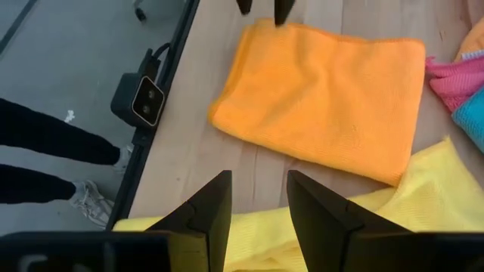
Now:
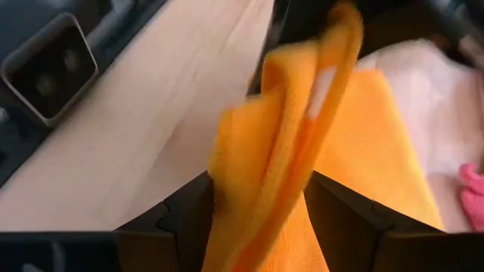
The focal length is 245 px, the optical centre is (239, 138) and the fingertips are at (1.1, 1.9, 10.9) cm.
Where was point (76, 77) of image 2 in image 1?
[155, 101]
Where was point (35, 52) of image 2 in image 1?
[136, 96]
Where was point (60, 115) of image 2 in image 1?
[157, 119]
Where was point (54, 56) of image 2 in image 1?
[145, 95]
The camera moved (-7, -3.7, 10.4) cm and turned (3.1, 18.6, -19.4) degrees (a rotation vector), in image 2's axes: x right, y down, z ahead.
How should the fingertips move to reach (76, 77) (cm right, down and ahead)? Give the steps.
In image 1: (155, 101)
Lens distortion: small, but the point shifts too little to triangulate reliably
Estimated depth ≈ 12.8 cm
Right of the camera ≈ -8.7 cm
Down from the camera ≈ -3.2 cm
Offset = (right, down, depth) − fingertips = (-8.7, -3.2, 12.8) − (1.1, 1.9, 10.9) = (-9.8, -5.1, 1.9) cm
Between the fingers? no
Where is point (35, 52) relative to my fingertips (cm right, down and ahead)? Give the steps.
In image 1: (136, 96)
Lens distortion: small, but the point shifts too little to triangulate reliably
Estimated depth ≈ 10.1 cm
Right of the camera ≈ -8.6 cm
Down from the camera ≈ -3.6 cm
Offset = (right, down, depth) − fingertips = (-8.6, -3.6, 10.1) − (1.1, 1.9, 10.9) = (-9.7, -5.5, -0.8) cm
Between the fingers? no
